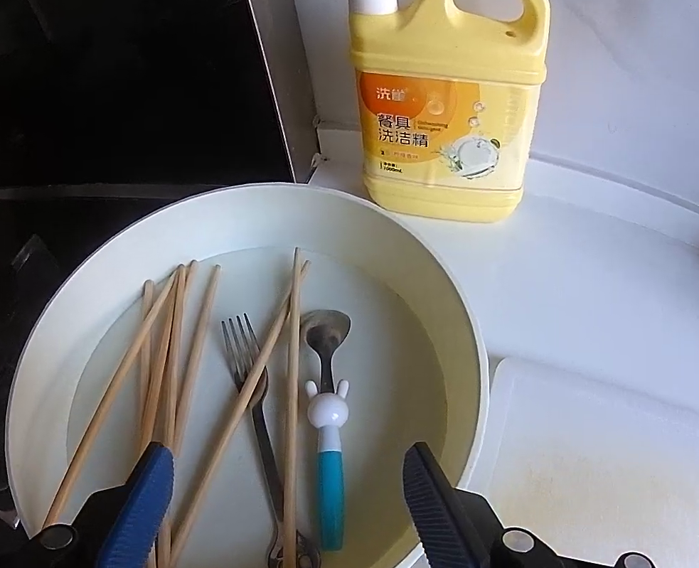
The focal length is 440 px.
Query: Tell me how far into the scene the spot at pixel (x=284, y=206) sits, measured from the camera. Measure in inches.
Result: Approx. 12.2 inches
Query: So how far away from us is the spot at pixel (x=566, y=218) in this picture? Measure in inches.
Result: Approx. 14.9 inches
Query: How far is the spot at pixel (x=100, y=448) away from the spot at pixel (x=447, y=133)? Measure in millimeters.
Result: Approx. 328 millimeters
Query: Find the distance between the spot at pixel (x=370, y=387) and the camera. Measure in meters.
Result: Approx. 0.262 meters
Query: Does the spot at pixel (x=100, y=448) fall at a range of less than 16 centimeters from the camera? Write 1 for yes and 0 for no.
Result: 0
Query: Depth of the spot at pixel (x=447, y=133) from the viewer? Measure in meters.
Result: Approx. 0.304 meters
